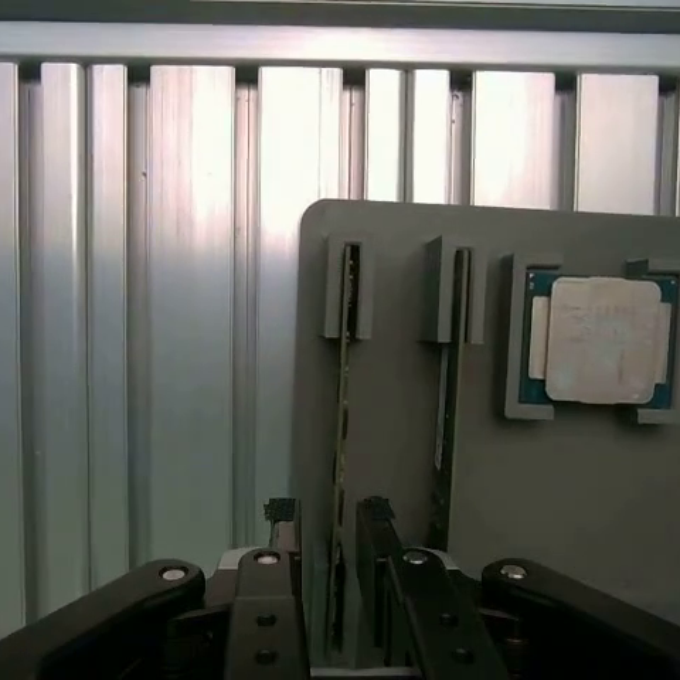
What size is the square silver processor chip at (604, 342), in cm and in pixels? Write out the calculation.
Actual size ≈ 4.3 cm
Edge pixels: (604, 278), (604, 403)
Apparent size = 403 - 278 = 125 px
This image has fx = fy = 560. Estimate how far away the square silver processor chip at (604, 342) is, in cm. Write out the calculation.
Depth = focal length * actual size / apparent size = 560 * 4.3 / 125 = 19.3 cm
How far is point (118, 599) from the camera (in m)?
0.090
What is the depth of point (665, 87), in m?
0.212
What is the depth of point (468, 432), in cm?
20.4
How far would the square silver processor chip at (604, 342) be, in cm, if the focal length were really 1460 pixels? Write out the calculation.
Depth = focal length * actual size / apparent size = 1460 * 4.3 / 125 = 50.2 cm
